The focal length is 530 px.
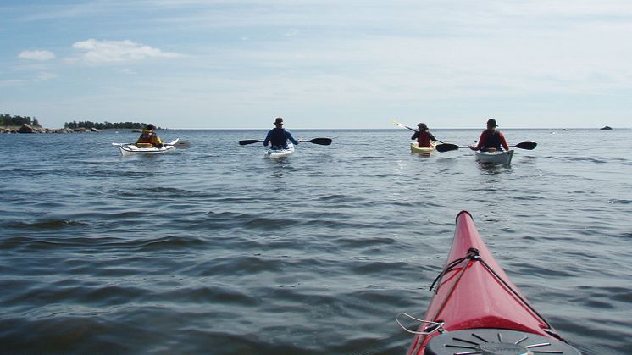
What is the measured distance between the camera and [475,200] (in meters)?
9.96

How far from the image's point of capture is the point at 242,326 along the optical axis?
3.83 m

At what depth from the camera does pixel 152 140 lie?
23.3 meters

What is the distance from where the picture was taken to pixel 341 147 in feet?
116

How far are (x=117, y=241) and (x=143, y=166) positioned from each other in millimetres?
11532

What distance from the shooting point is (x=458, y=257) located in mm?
3877

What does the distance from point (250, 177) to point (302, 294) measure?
988 centimetres

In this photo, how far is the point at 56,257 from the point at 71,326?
212cm

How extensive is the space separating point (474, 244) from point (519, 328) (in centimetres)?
136

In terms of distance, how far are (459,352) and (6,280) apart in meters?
4.26

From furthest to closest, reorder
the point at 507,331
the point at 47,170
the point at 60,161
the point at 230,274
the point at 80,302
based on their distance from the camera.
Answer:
the point at 60,161 > the point at 47,170 > the point at 230,274 > the point at 80,302 > the point at 507,331

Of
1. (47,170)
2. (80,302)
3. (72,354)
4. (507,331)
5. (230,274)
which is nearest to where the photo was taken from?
(507,331)

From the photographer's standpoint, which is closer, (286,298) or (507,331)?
(507,331)

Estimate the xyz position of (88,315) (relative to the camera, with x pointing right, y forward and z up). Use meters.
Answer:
(-1.71, 3.99, -1.04)

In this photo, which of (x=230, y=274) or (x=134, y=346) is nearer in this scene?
(x=134, y=346)

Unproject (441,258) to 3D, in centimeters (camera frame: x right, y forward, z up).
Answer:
(133, 563, -86)

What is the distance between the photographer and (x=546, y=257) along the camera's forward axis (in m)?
5.66

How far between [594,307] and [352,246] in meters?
2.69

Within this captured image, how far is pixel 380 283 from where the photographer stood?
15.7 ft

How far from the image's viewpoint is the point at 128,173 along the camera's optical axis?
15.1m

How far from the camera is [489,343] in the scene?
238 cm

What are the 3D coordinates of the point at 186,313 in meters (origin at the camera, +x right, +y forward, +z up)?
(-0.99, 4.09, -1.04)

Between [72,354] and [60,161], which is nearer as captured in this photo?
[72,354]
